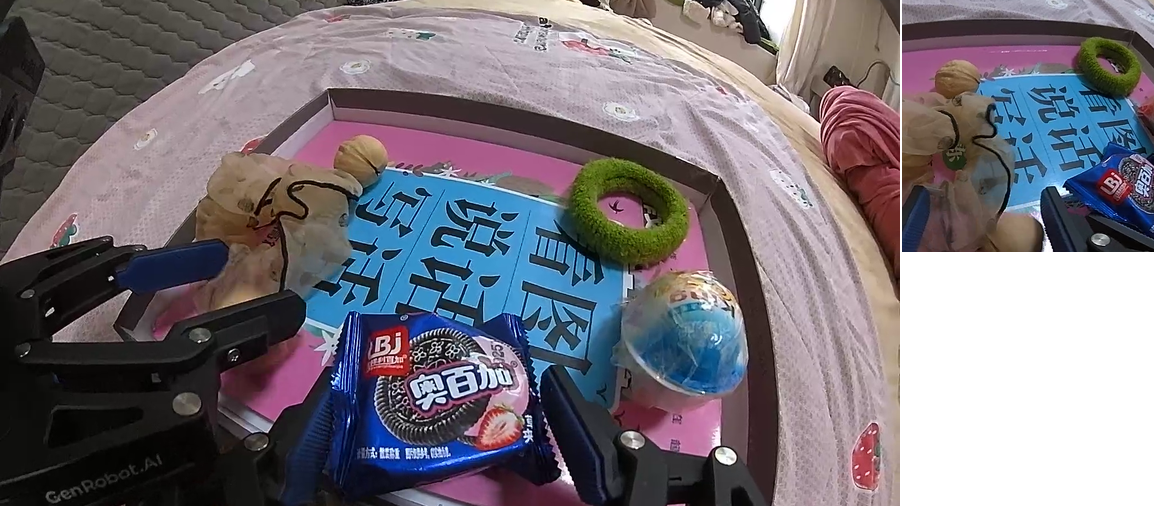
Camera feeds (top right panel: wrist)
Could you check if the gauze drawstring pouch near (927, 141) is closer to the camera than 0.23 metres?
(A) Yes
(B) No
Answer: (A) Yes
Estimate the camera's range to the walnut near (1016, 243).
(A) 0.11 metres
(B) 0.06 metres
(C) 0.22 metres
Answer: (A) 0.11 metres
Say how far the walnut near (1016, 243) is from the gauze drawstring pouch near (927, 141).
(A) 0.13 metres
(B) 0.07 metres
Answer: (B) 0.07 metres
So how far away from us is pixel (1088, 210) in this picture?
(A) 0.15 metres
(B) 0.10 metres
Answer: (A) 0.15 metres
